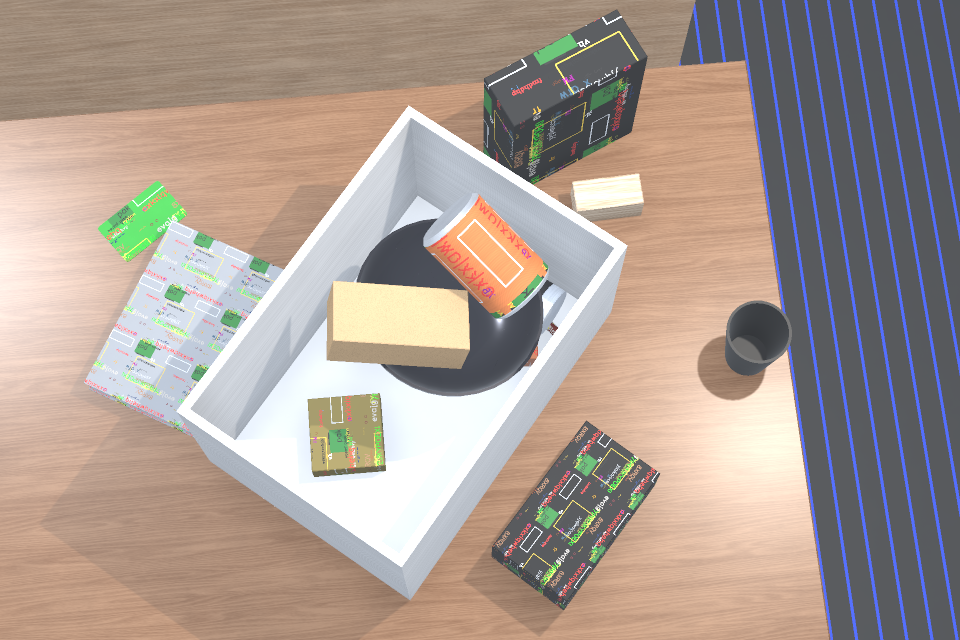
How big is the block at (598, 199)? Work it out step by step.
Real span ≈ 7.6 cm
Edge pixels: (572, 202), (642, 194)
Span in the image = √((642 − 572)² + (202 − 194)²) = 70 px
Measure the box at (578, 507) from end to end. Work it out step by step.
Real span ≈ 16.9 cm
Edge pixels: (525, 581), (623, 447)
Span in the image = √((623 − 525)² + (581 − 447)²) = 166 px
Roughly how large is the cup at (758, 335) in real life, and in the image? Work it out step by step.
Real span ≈ 7.4 cm
Edge pixels: (758, 301), (758, 372)
Span in the image = 372 − 301 = 71 px
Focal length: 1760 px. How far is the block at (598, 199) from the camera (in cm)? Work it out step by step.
Depth = focal length × real span / span in the image = 1760 × 7.6 / 70 = 191.1 cm
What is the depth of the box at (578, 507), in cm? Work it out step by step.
Depth = focal length × real span / span in the image = 1760 × 16.9 / 166 = 179.2 cm
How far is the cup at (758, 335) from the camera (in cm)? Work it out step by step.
Depth = focal length × real span / span in the image = 1760 × 7.4 / 71 = 183.4 cm
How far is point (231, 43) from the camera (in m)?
2.382
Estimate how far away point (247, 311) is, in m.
1.890
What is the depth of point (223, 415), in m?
1.776
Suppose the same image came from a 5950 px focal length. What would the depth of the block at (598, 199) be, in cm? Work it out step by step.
Depth = focal length × real span / span in the image = 5950 × 7.6 / 70 = 646.0 cm
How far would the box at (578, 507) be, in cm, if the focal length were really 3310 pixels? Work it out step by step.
Depth = focal length × real span / span in the image = 3310 × 16.9 / 166 = 337.0 cm
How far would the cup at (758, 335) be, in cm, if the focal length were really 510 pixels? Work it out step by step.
Depth = focal length × real span / span in the image = 510 × 7.4 / 71 = 53.2 cm
